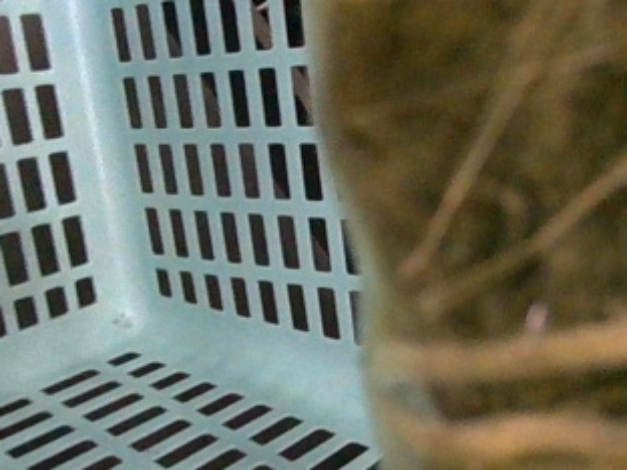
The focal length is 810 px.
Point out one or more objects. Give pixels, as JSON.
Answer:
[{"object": "blurred brownish bar", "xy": [591, 274]}]

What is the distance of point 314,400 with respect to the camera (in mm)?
295

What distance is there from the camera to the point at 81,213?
347mm

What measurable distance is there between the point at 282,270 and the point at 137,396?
7.4cm

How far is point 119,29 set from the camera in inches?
14.36

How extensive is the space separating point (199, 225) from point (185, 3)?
0.108m

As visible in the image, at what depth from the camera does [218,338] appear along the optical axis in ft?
1.104

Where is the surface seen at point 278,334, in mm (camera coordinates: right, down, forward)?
(-13, 40, 320)

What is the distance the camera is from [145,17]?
0.386 meters

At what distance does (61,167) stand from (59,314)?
0.062 metres

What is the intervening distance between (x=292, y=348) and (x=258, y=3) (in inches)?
5.23

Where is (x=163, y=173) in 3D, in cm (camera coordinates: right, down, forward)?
(-6.8, -2.8, 37.6)

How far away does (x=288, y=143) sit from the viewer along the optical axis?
295 mm

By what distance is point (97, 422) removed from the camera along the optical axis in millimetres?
299

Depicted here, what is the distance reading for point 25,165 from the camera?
330mm
